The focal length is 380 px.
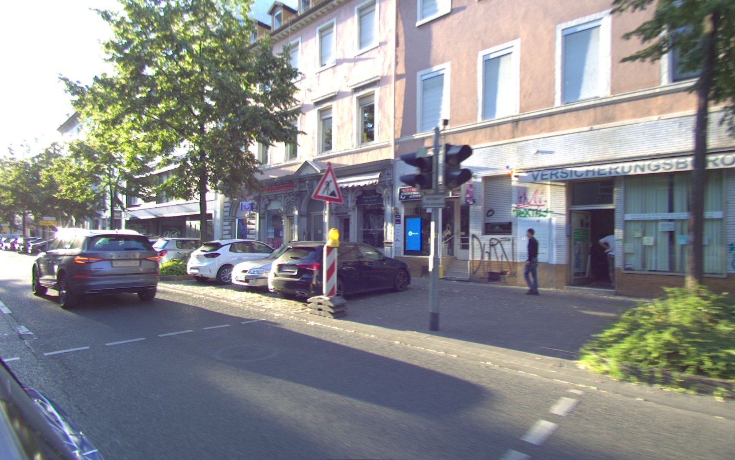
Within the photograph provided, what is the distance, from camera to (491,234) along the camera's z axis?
1262cm

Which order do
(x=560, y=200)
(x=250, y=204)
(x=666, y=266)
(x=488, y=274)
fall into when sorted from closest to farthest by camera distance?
(x=666, y=266)
(x=560, y=200)
(x=488, y=274)
(x=250, y=204)

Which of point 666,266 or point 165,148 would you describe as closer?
point 666,266

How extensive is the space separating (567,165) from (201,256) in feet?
37.3

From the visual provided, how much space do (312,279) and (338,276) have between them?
39.7 inches

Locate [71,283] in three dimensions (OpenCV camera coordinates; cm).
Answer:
(-575, 105, 757)

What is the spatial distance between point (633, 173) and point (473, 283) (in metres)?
5.30

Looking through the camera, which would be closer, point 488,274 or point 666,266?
point 666,266

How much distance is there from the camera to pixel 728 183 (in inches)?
340

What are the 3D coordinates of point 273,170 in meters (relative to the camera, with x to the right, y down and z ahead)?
(-4.77, -3.07, 20.59)

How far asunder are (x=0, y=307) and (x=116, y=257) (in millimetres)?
3147

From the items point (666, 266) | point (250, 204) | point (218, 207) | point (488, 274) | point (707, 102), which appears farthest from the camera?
point (218, 207)

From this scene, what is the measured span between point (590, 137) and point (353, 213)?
9318 millimetres

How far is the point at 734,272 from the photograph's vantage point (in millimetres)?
8590

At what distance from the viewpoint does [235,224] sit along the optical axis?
2364 cm

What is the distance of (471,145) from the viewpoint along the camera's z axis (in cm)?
1293

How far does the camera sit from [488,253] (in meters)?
12.4

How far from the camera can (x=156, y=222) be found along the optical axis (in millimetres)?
33149

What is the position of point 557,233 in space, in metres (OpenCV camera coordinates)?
(5.65, 0.14, 11.02)

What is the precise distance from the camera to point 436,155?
45.2ft

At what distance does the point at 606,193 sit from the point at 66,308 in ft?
56.6

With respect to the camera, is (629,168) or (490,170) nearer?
(629,168)

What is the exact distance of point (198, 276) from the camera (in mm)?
12160
